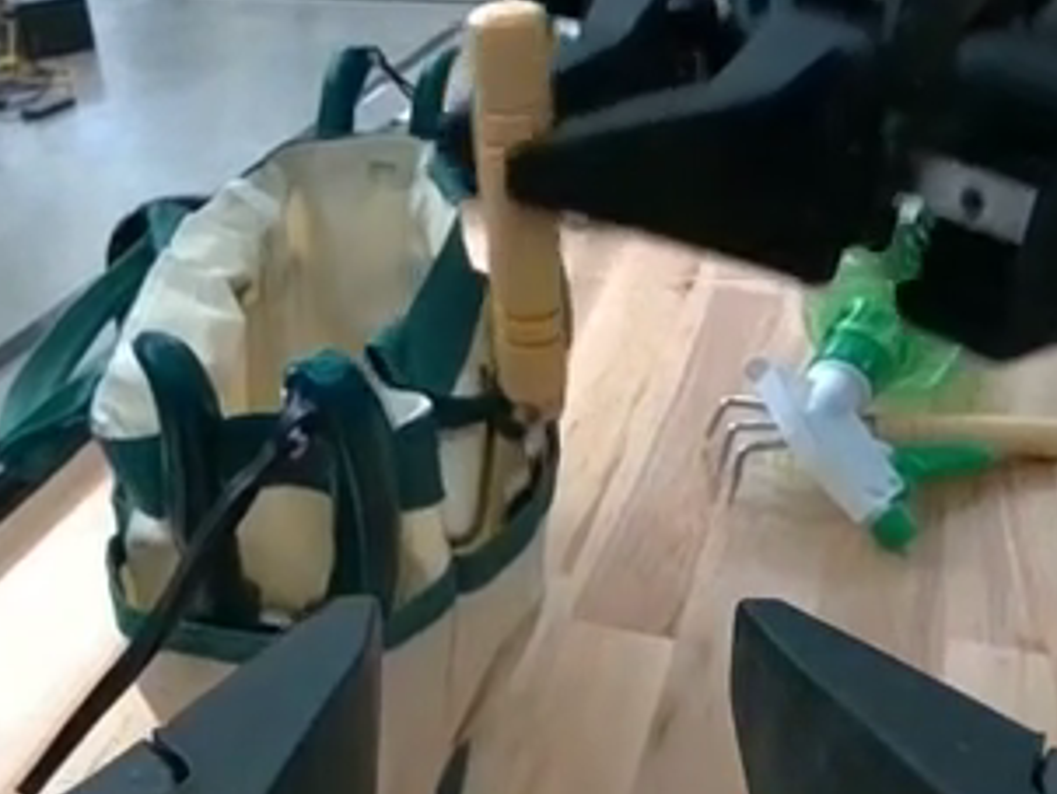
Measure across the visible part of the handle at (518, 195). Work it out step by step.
Actual size ≈ 9.3 cm
Endpoints: (507, 1), (531, 416)
Size in the image = √((531 − 507)² + (416 − 1)²) = 416 px
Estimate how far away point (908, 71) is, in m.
0.23
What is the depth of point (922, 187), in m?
0.24
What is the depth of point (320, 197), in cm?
40.1
